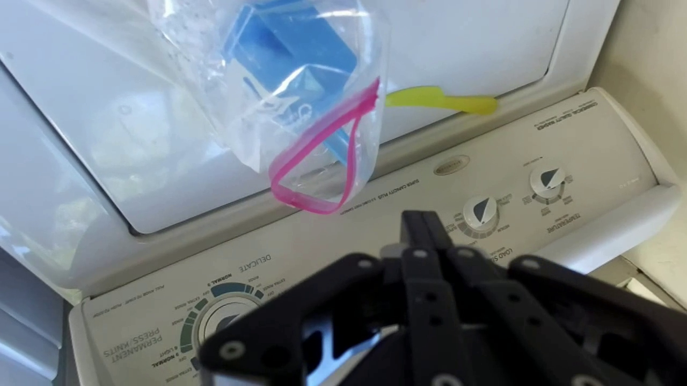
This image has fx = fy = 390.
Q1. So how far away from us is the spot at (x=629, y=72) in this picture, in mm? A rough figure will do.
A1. 553

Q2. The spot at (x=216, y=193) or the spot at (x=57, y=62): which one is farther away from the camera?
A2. spot at (x=216, y=193)

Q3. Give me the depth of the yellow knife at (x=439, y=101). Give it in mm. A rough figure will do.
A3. 432

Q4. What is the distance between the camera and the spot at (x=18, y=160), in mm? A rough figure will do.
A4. 284

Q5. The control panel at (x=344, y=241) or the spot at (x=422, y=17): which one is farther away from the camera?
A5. control panel at (x=344, y=241)

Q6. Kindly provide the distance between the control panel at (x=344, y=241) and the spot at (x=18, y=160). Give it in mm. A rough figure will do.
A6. 276

